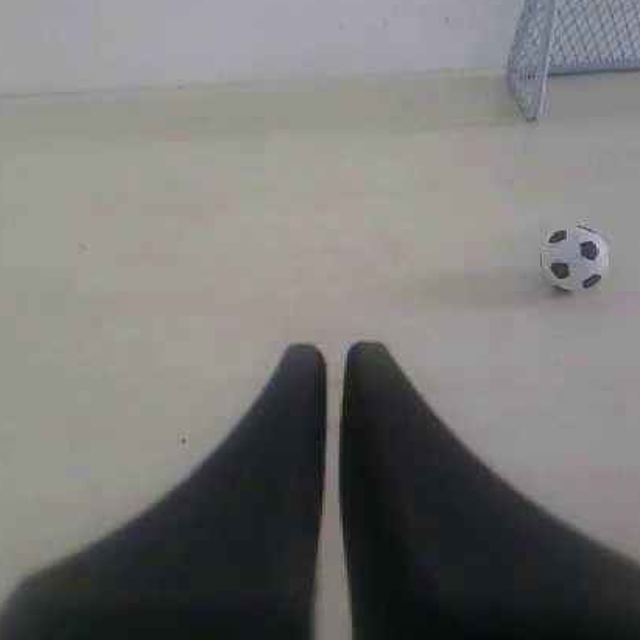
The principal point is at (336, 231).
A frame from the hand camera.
Prompt: xyz of the ball relative to the camera, in metres, axes x right, y down, z forward.
Response: (0.122, 0.013, 0.399)

